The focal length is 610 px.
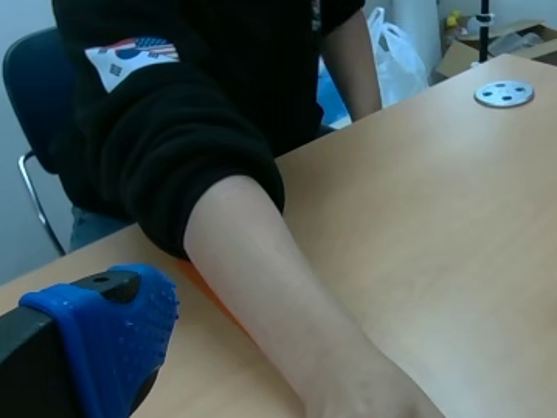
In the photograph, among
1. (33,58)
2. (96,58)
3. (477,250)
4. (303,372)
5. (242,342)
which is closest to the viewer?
(303,372)

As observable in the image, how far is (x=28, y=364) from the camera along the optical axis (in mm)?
83

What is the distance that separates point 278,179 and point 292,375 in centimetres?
17.9

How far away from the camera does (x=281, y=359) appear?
0.41 m

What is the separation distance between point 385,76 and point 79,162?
1.40 m

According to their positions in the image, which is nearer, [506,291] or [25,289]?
[506,291]

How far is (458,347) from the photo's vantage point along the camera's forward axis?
0.43 m

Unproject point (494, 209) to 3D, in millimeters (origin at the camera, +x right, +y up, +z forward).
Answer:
(208, 1, 571)

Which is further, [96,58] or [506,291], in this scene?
[96,58]

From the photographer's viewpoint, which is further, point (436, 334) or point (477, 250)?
point (477, 250)

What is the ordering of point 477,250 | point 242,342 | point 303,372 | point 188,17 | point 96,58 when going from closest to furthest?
point 303,372, point 242,342, point 477,250, point 96,58, point 188,17

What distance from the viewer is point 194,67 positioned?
0.58 metres

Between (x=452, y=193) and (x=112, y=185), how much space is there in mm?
322

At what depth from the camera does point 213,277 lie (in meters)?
0.46

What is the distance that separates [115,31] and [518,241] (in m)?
0.41

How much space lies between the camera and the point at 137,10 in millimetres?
596

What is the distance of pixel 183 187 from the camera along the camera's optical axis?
482 millimetres

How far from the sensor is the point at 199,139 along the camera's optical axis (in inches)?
19.29

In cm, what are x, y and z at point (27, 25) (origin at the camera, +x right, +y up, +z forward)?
(-37.5, 27.4, 100.8)

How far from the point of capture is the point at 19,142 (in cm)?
103.9

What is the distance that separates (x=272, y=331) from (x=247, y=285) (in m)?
0.04

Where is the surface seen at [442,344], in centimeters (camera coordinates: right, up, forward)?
(12.2, -10.1, 43.8)

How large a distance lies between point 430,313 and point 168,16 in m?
0.37
